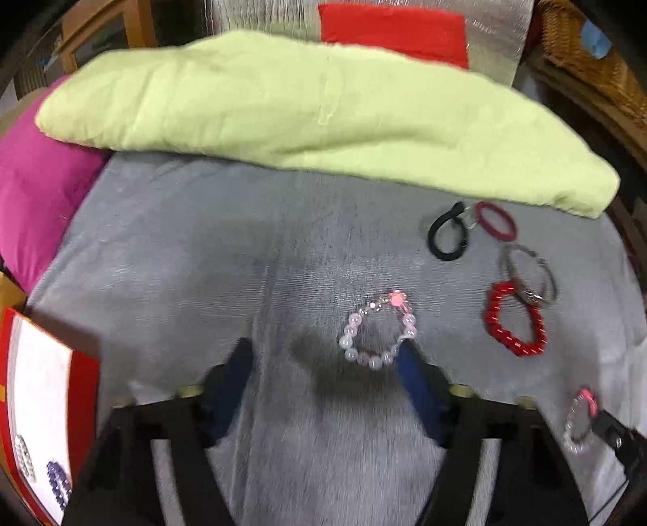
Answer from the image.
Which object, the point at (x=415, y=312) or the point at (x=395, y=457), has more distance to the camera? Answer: the point at (x=415, y=312)
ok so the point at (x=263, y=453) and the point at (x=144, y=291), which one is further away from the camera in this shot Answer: the point at (x=144, y=291)
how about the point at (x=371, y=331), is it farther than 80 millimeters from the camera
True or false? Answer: true
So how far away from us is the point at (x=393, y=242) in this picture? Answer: roughly 182 millimeters
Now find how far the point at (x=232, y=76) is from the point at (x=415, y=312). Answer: roughly 249 millimeters
